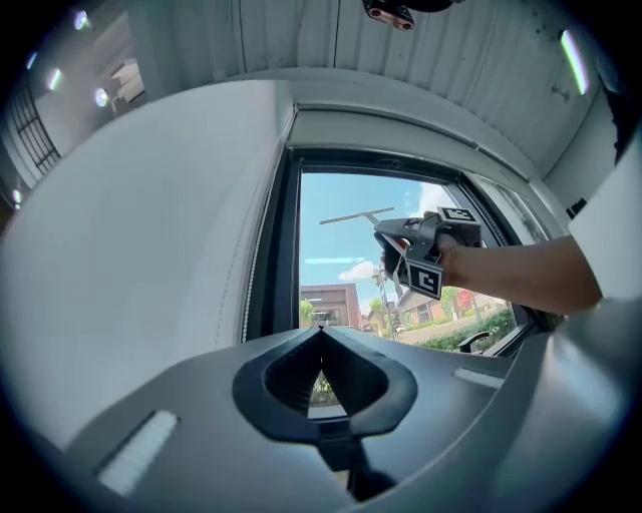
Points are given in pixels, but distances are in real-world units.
how far is it pixel x=243, y=168 to pixel x=200, y=193
4.5 in

camera to pixel x=319, y=163 distance pls
19.6 in

What's the depth of pixel x=450, y=176 in this frame?
21.4 in

which one closer to camera, pixel x=308, y=279 or pixel x=363, y=158?
pixel x=308, y=279

Please identify which of pixel x=200, y=193 and pixel x=243, y=168 is nearest the camera.
pixel x=200, y=193

Estimate, in the real 3D scene, the distance from pixel x=410, y=294 to pixel x=450, y=176.
28.3 in

In this image, is pixel x=410, y=294 over 6 in away from the camera? True or false?
true

Please compute the straight-line distance between pixel x=308, y=279 and pixel x=363, y=158.
19.1 in

